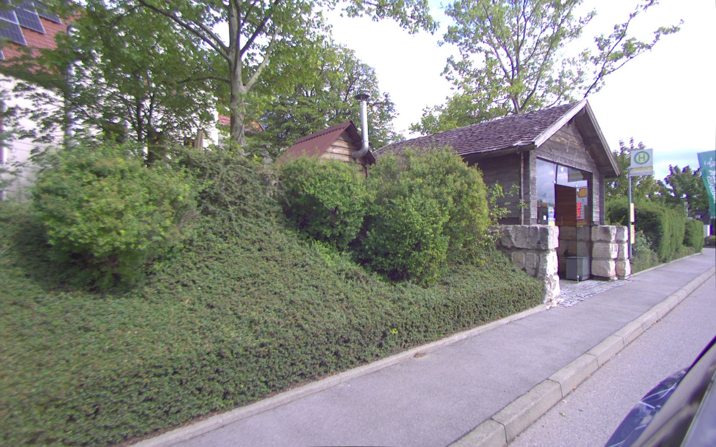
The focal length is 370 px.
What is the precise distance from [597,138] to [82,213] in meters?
9.79

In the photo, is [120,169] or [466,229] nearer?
[120,169]

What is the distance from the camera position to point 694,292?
775 centimetres

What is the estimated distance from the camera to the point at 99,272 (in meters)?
2.66

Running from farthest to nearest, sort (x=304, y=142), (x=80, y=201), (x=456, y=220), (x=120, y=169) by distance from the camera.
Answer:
(x=304, y=142), (x=456, y=220), (x=120, y=169), (x=80, y=201)

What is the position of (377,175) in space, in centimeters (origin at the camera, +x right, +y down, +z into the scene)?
(32, -55, 485)

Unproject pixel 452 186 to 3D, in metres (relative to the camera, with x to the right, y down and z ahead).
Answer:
(1.19, -0.38, 4.42)

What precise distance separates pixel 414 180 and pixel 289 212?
156cm

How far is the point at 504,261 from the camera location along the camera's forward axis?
602 cm

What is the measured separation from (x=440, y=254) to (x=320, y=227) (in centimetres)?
149

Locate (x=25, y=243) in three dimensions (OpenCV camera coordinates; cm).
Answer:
(-231, 17, 262)

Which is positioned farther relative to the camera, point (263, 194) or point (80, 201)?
point (263, 194)

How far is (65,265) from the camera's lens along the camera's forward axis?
2.72 m

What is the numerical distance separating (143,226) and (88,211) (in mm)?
319

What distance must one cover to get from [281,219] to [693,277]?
1046cm

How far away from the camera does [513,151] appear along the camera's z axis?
6606 mm

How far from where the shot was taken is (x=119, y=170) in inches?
102

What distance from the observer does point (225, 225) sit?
3.66 metres

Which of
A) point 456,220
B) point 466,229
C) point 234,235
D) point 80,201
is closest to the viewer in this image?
point 80,201

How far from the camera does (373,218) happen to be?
15.1ft

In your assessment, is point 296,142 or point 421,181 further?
point 296,142

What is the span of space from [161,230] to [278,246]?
1155mm

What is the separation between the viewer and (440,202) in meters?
4.40
